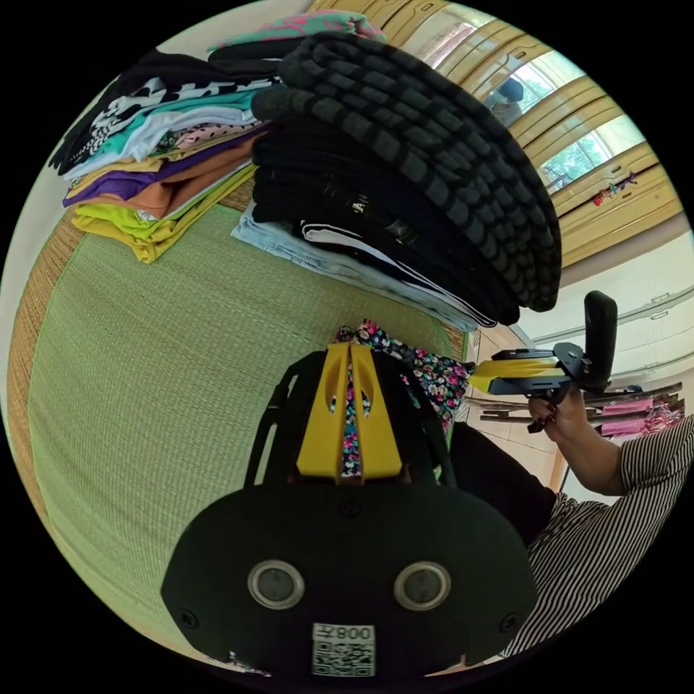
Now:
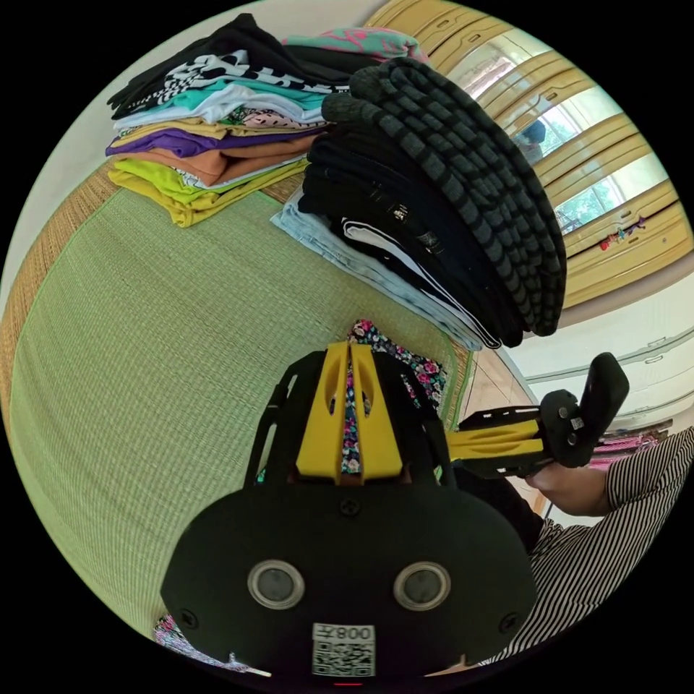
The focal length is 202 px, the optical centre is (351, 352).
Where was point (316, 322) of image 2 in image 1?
[293, 334]
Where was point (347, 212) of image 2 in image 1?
[304, 214]
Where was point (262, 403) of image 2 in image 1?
[254, 423]
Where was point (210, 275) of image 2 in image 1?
[183, 307]
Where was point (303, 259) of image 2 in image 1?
[272, 269]
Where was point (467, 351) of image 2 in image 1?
[462, 333]
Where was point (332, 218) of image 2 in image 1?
[292, 222]
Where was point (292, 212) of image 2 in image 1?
[249, 224]
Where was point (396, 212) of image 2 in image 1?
[355, 205]
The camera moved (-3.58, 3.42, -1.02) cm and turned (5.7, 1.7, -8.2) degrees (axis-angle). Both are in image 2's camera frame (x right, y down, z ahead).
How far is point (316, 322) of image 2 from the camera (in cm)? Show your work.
Match in image 1: (293, 334)
Lens distortion: small
With the camera's turn undone = (293, 334) rotated by (-5.7, -1.7, 8.2) degrees = (289, 345)
Disparity in x = 289 − 316 = -27 px
Pixels from centre = 289 − 351 = -62 px
Depth = (focal length × move right − pixels from centre × move ahead) ÷ disparity = (202 × (-3.58) − (-62) × (-1.02)) ÷ (-27) = (-723.16 − 63.24) ÷ (-27) = -786.4 ÷ (-27) = 29.1 cm
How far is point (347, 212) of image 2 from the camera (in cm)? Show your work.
Match in image 1: (304, 214)
Lens distortion: too large to triangulate
Depth by eye ≈ 22.7 cm
